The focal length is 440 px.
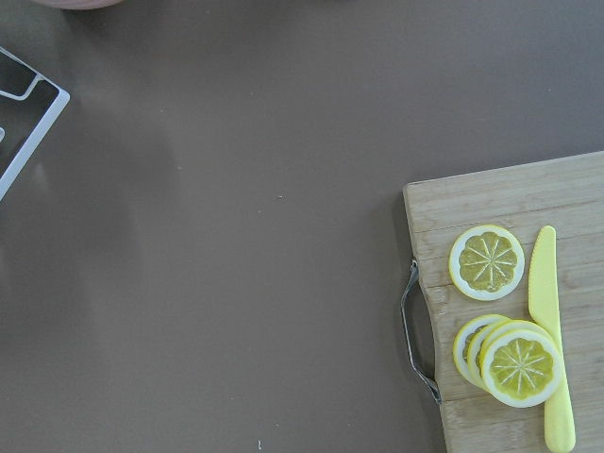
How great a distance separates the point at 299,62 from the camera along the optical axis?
0.38 m

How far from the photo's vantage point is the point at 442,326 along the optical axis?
13.58 inches

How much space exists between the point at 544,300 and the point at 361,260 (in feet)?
0.47

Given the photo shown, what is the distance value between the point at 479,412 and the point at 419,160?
206mm

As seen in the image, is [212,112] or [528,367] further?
[212,112]

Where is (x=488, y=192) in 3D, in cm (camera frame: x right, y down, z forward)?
(14.7, -2.9, 34.8)

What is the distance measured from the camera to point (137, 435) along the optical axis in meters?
0.37

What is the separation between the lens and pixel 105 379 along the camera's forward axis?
372mm

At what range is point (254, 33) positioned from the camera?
38.1 centimetres

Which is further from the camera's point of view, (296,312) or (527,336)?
(296,312)

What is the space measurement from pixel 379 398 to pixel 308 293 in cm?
10.4

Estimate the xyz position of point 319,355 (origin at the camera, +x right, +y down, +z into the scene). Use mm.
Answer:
(14, 105, 365)

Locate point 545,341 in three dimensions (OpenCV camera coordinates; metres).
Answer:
(0.180, 0.083, 0.324)

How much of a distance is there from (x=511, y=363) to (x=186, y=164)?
30.3 centimetres

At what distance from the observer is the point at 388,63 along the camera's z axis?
37.4 centimetres

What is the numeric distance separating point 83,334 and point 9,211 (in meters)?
0.13

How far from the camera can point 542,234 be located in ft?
1.13

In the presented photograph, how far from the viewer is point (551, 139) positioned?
36.4cm

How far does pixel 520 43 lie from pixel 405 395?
310 mm

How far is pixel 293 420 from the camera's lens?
363 mm

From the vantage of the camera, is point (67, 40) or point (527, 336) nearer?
point (527, 336)
